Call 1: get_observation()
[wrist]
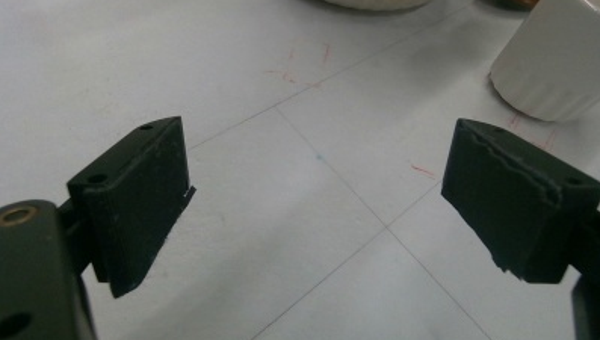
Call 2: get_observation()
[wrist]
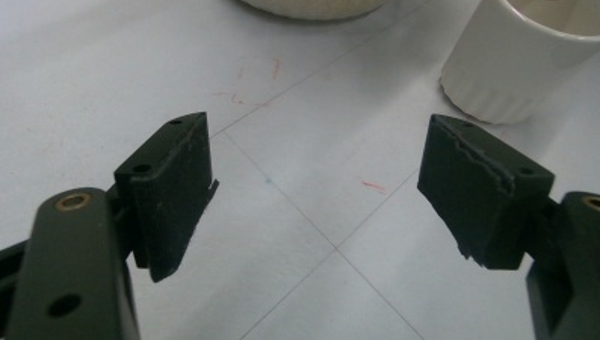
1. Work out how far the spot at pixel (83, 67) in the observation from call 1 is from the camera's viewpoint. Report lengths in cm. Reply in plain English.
Roughly 19.3cm from the viewpoint.
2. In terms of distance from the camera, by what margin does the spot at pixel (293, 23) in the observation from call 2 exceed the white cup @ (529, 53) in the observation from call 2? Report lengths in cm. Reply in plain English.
It's 8.5cm deeper.
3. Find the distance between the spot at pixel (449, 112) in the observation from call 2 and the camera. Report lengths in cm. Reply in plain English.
21.4cm from the camera.
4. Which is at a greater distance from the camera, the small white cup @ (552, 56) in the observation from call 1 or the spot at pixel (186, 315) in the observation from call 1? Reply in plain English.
The small white cup @ (552, 56) in the observation from call 1 is more distant.
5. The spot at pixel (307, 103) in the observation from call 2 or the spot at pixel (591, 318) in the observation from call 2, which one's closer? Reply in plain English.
The spot at pixel (591, 318) in the observation from call 2 is nearer.
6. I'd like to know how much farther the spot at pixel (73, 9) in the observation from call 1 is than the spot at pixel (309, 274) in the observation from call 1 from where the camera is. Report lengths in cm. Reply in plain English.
7.4cm behind.
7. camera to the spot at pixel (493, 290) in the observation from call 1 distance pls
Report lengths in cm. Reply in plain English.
Maybe 15.0cm.
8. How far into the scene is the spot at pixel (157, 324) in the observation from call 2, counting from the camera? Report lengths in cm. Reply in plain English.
It's roughly 13.8cm from the lens.
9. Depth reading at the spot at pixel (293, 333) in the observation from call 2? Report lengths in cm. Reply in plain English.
It's about 14.1cm away.
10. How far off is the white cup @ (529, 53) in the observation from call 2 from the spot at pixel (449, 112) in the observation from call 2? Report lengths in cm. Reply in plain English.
About 5.9cm.
